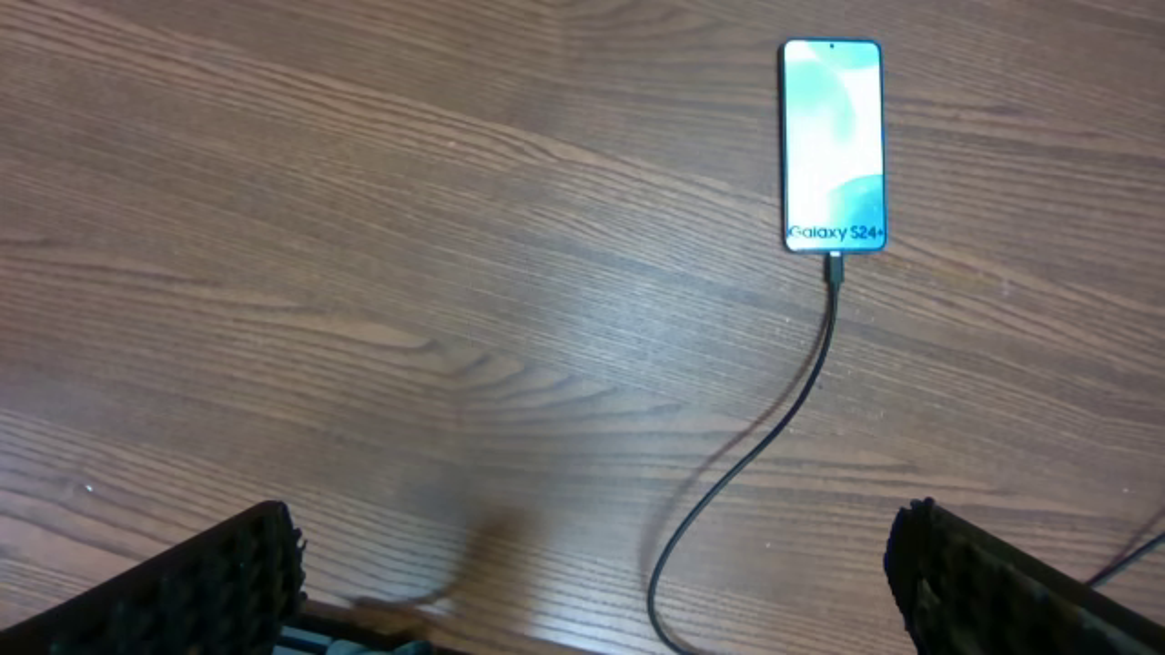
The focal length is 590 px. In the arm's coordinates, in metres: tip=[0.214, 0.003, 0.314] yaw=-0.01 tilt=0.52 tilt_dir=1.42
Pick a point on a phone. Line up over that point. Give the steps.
Phone: at (830, 66)
Going straight down, the gripper lands at: (546, 403)
Gap right in the image ~ 0.205 m
Gap up in the image ~ 0.245 m
Image right, in the arm's axes = (cos(yaw), sin(yaw)) = (cos(-0.01), sin(-0.01)) = (1.000, -0.010)
Image up, in the arm's axes = (-sin(yaw), cos(yaw)) = (0.010, 1.000)
Move = gap right * image right + gap up * image up = 0.205 * (1.000, -0.010) + 0.245 * (0.010, 1.000) = (0.207, 0.243) m
Goal = tip + move = (0.214, 0.003) + (0.207, 0.243) = (0.421, 0.246) m
Distance to move = sqrt(0.207**2 + 0.243**2) = 0.319 m
Lined up already (within 0.02 m)? 0.319 >= 0.02, so no
